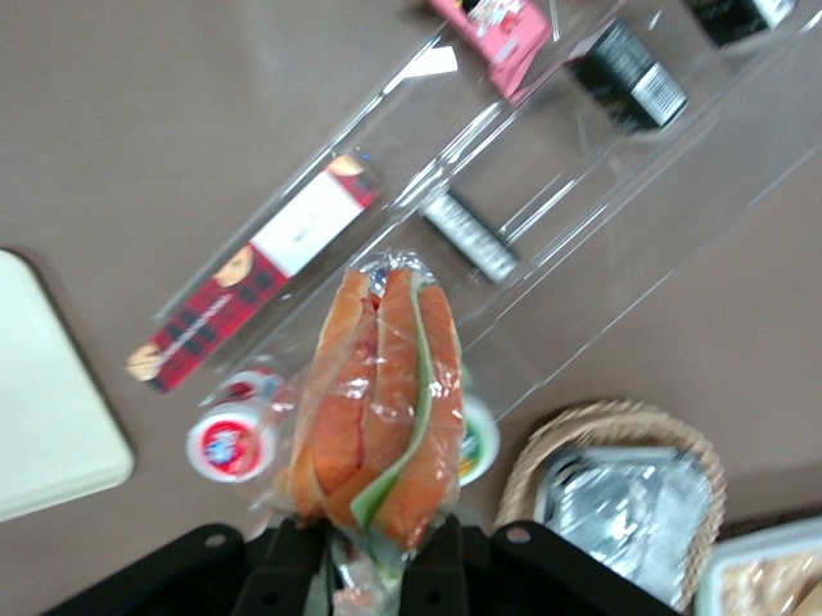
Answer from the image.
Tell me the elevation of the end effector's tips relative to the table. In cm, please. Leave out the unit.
34.5
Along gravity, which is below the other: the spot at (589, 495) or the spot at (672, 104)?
spot at (589, 495)
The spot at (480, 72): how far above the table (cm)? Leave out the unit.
0.0
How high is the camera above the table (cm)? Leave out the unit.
48.0
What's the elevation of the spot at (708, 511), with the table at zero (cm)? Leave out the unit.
6.8
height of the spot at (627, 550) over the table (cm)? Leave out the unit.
8.6
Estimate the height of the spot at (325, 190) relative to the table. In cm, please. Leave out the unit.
11.1
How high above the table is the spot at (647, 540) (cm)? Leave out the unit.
8.4
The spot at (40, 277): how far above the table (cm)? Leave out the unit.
0.0
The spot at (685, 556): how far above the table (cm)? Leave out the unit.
7.9
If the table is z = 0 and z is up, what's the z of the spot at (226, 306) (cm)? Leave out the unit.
11.0
